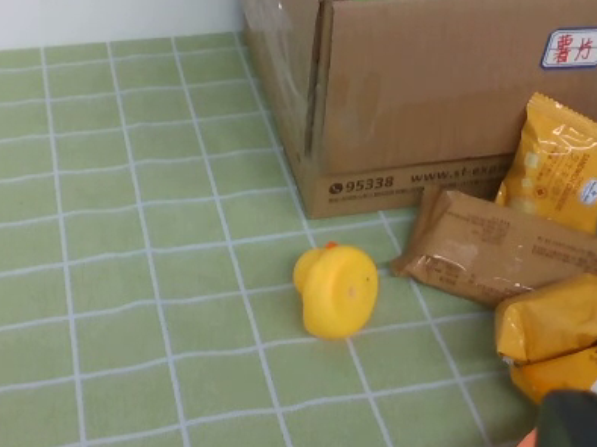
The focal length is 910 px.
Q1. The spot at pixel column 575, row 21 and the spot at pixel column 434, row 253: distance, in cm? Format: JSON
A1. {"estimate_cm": 14}

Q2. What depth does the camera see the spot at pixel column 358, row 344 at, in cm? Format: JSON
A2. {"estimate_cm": 49}

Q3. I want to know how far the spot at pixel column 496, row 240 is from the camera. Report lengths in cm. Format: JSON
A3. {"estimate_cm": 52}

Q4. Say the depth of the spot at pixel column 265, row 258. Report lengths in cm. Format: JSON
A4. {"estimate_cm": 53}

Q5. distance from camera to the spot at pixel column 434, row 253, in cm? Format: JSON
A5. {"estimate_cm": 52}

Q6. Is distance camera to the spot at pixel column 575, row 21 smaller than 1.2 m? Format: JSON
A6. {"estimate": true}

